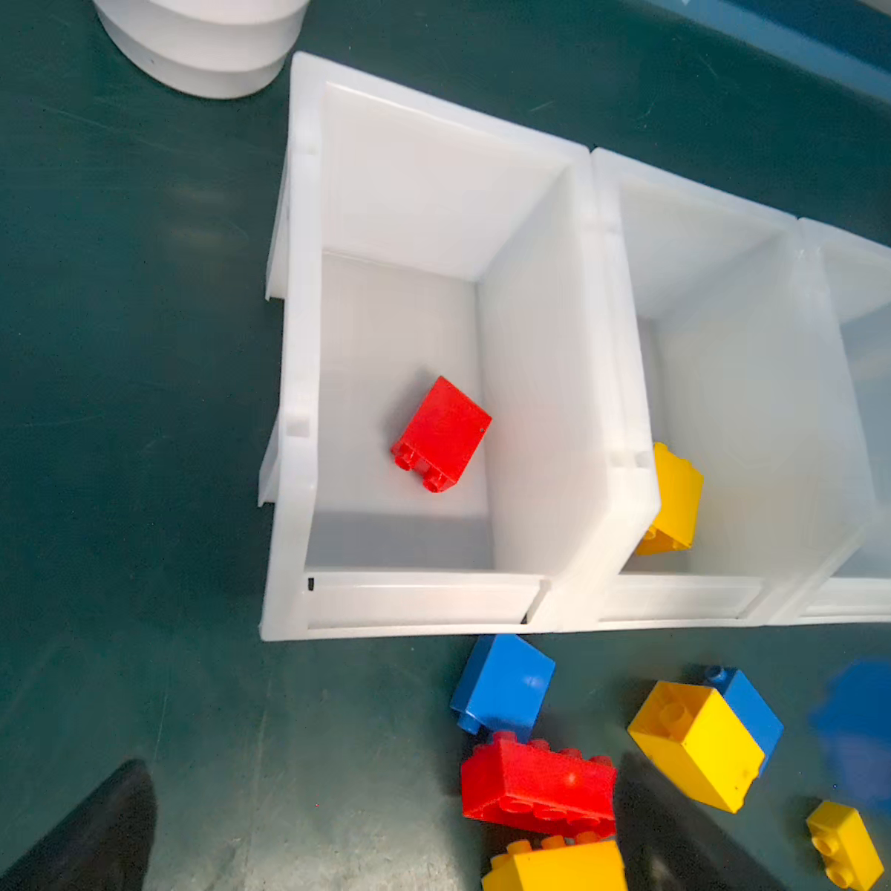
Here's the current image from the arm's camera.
1. Suppose the yellow lego at (690,734) and the blue lego at (497,700) trade spots. Would the yellow lego at (690,734) then be the one farther right in the image?
No.
2. Which way should I push the yellow lego at (690,734) to get it farther from the blue lego at (497,700): left or right, from the camera's view?
Right.
